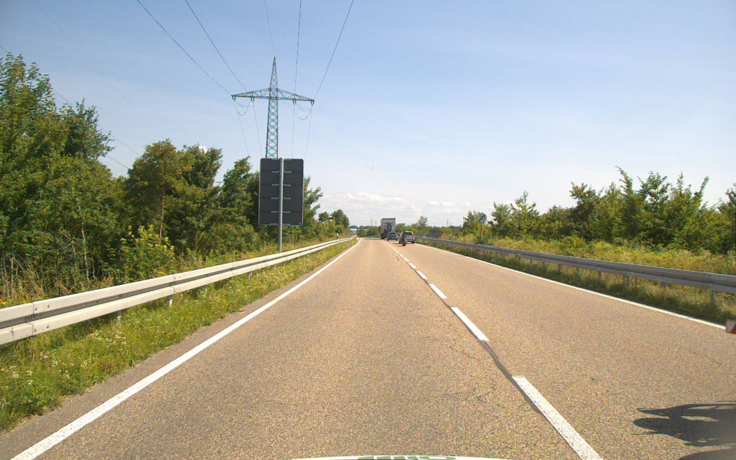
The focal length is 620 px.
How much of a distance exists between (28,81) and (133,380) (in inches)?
571

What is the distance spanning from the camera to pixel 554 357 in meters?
7.63

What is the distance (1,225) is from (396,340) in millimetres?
10573

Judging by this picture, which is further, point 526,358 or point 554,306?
point 554,306

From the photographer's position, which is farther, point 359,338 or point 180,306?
point 180,306

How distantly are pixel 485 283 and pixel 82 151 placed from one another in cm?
1753

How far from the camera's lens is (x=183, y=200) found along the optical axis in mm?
31008

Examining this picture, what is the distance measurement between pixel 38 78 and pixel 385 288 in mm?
11514

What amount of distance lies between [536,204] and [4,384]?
5428 centimetres

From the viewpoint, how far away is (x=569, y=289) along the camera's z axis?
16615 mm

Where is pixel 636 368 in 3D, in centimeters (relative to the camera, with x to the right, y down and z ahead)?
(299, 154, 705)

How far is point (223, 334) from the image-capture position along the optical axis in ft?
29.3

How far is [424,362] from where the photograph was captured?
287 inches

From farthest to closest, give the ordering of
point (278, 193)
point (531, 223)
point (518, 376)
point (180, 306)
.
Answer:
point (531, 223), point (278, 193), point (180, 306), point (518, 376)

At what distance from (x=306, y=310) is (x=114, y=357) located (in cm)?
552

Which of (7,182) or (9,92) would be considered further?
(9,92)

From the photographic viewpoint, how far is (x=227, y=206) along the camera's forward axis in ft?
131

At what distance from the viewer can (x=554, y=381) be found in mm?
6406

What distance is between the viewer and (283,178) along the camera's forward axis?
31.8 m

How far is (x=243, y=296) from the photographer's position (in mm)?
12435

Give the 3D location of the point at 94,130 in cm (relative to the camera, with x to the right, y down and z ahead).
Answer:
(-1216, -398, 2694)

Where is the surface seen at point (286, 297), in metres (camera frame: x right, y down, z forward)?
(-2.01, 1.56, 14.15)

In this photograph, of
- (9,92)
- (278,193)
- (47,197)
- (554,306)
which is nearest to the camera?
(554,306)
